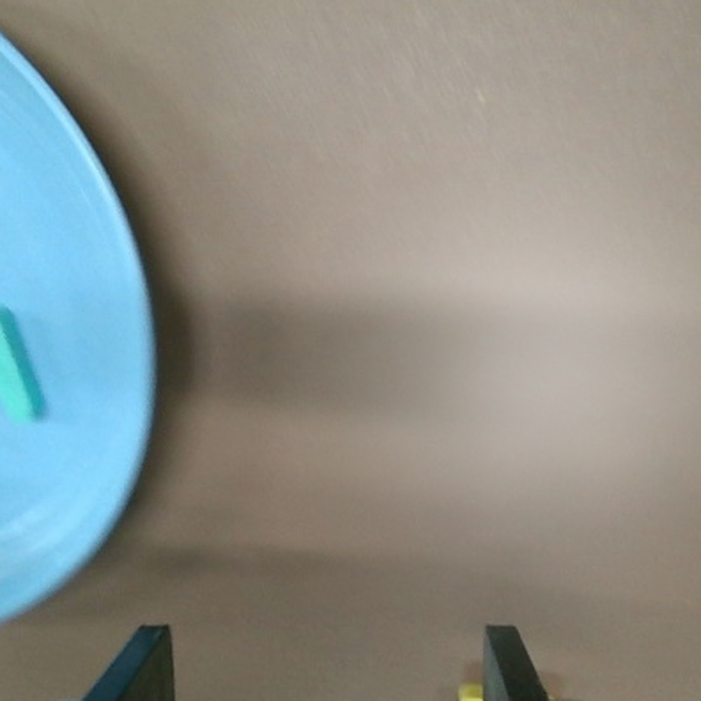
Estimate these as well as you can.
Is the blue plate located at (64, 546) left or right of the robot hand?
left
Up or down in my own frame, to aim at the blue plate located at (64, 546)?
up
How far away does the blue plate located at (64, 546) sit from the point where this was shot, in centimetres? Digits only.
20.3
